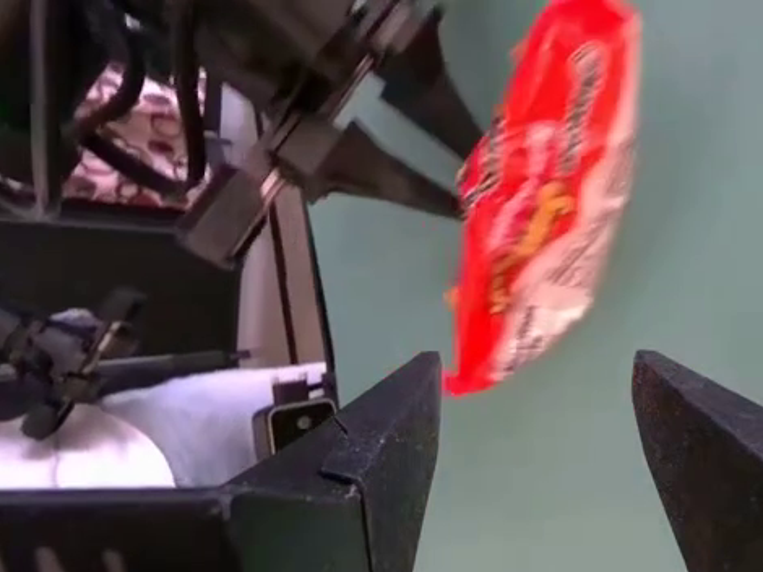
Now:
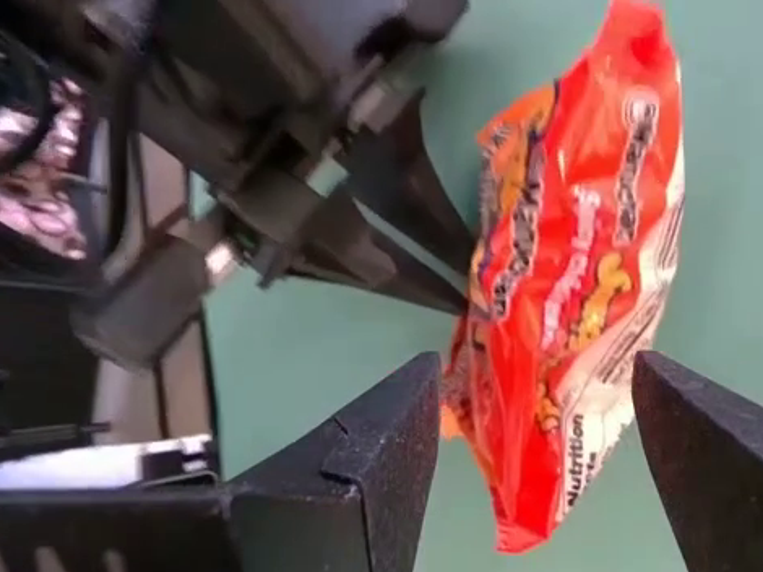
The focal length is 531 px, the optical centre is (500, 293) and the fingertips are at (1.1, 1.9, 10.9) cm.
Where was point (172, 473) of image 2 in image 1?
[299, 400]
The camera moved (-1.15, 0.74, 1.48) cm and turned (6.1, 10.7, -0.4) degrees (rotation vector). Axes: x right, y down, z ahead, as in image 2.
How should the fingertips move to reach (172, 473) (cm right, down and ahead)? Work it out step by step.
In image 1: (299, 400)
Lens distortion: small
With the camera's turn undone = (299, 400) rotated by (-6.1, -10.7, 0.4) degrees = (166, 472)
Shift in x = 166 - 172 = -6 px, too small to triangulate
Depth ~ 27.9 cm
Right of the camera ~ -17.4 cm
Down from the camera ~ 9.6 cm
Offset = (right, down, depth) - fingertips = (-17.4, 9.6, 27.9) - (1.1, 1.9, 10.9) = (-18.5, 7.7, 17.0) cm
Between the fingers? no
